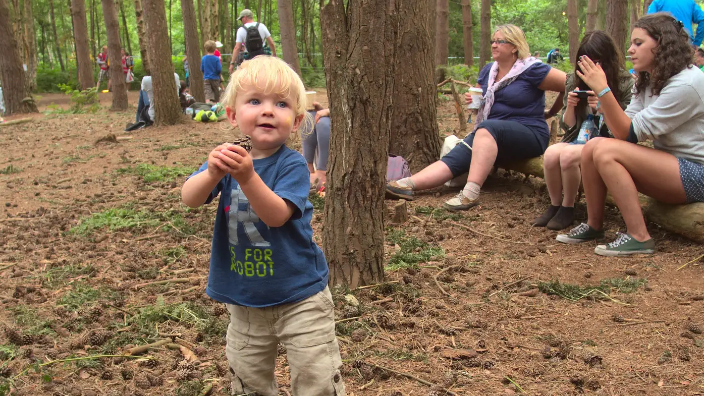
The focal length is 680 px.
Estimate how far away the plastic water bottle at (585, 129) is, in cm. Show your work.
Edges: (592, 114), (581, 144)
Physical size ≈ 26.0 cm
Apparent size = √((592 - 581)² + (144 - 114)²) = 32 px
Depth = focal length · physical size / apparent size = 680 · 26.0 / 32 = 552.5 cm
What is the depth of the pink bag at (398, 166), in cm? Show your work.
Edges: (396, 155), (396, 180)
Physical size ≈ 23.8 cm
Apparent size = 180 - 155 = 25 px
Depth = focal length · physical size / apparent size = 680 · 23.8 / 25 = 647.4 cm
